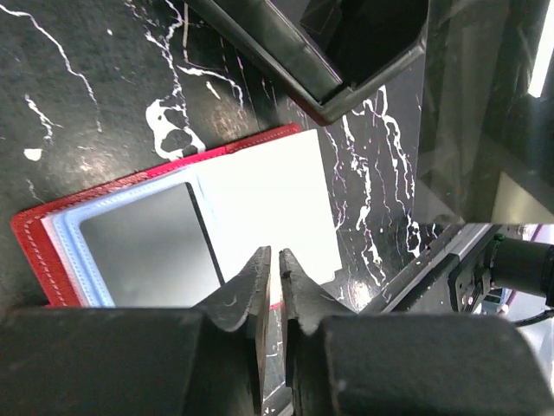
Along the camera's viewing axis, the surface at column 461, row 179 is 12 centimeters out.
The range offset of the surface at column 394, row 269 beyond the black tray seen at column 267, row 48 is 15 centimeters.
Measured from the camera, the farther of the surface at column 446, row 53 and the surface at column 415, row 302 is the surface at column 415, row 302.
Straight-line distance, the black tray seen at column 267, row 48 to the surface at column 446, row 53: 9 centimeters.
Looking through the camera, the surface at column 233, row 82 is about 19 centimeters away.
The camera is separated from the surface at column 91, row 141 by 15 centimeters.
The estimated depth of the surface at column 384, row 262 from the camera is 30 centimeters.
